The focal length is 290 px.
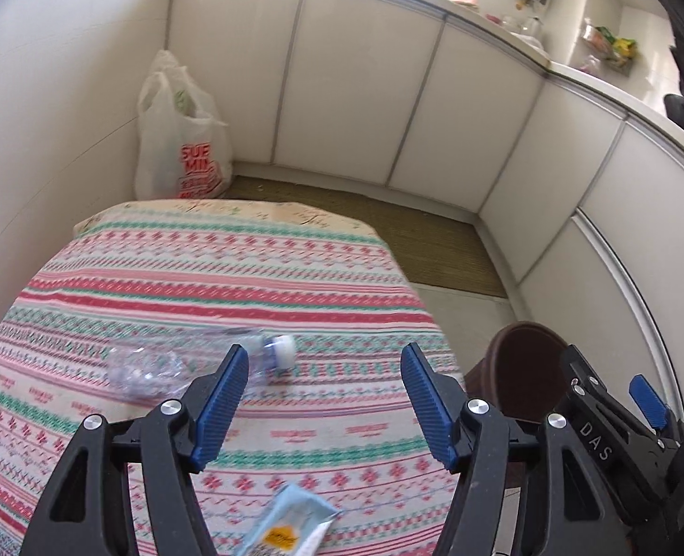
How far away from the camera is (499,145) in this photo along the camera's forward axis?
0.823m

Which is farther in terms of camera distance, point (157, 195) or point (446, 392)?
point (157, 195)

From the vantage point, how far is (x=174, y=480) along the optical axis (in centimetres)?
4.4

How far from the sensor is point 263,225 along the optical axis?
41.4 centimetres

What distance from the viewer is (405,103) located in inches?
29.27

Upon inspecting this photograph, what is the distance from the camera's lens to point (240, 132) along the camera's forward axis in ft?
2.600

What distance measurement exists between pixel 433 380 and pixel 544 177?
2.952 ft

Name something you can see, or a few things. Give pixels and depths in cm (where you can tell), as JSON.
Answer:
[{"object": "crushed clear bottle", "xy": [180, 364]}, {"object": "wrapper", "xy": [284, 538]}, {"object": "patterned tablecloth", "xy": [218, 286], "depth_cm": 32.1}]

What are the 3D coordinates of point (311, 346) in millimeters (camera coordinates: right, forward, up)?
(-31, 300, -72)

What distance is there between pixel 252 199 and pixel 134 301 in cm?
66.4

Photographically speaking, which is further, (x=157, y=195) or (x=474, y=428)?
(x=157, y=195)

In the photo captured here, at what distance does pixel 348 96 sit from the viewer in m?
0.730

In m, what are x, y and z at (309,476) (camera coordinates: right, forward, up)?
(-0.026, 0.210, -0.174)

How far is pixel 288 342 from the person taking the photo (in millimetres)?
256

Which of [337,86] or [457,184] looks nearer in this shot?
[337,86]

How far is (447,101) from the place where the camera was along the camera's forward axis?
72.9 centimetres

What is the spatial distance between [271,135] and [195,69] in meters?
0.334

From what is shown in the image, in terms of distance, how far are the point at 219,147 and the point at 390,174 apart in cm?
56.1
